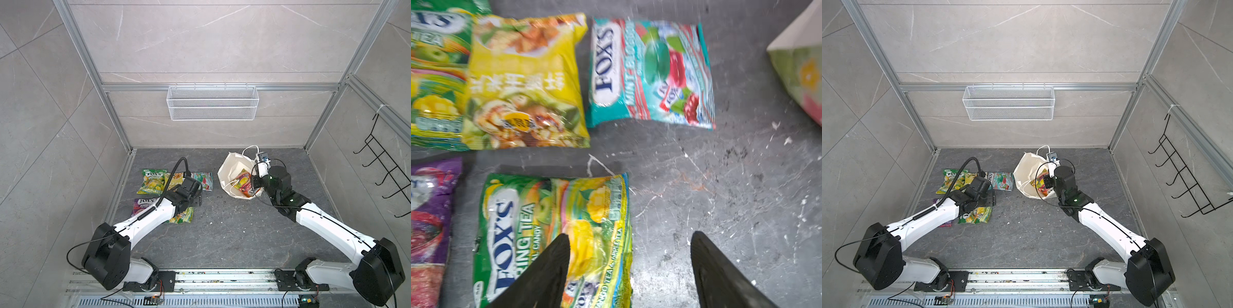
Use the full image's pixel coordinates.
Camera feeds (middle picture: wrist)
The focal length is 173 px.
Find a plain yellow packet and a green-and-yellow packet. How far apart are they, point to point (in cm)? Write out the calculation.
Plain yellow packet: at (525, 83), depth ≈ 16.2 cm
Green-and-yellow packet: at (581, 220), depth ≈ 16.0 cm
Offset in the image plane ≈ 13.2 cm
Depth offset = 16.2 - 16.0 = 0.2 cm
Straight-line distance = √(offset in the image plane² + depth offset²) = √(13.2² + 0.2²) = 13.2 cm
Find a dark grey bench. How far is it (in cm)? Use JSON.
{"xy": [757, 213], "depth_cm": 20.8}
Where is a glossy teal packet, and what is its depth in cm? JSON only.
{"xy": [650, 74], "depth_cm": 18.8}
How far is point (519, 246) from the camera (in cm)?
15.6
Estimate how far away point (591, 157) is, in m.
0.204
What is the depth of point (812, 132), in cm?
22.8
